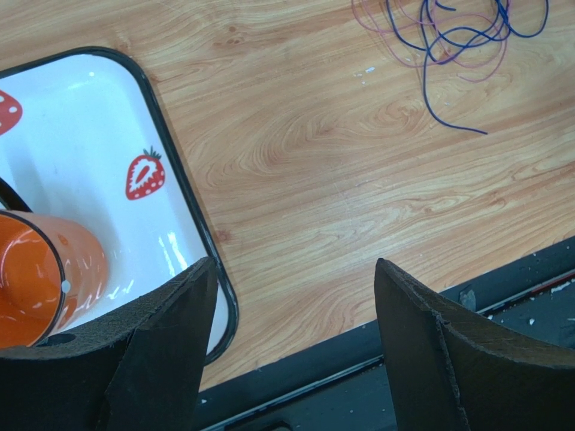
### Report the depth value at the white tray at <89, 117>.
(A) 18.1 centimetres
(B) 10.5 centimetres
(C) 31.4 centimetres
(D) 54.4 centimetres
C

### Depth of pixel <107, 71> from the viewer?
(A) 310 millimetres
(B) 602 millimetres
A

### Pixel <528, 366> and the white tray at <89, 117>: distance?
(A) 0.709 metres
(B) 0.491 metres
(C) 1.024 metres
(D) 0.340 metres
D

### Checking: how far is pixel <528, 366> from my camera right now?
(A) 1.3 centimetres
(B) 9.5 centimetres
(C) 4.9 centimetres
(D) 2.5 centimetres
C

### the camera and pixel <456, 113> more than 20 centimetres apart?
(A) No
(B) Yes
B

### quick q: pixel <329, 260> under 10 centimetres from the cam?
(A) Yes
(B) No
B

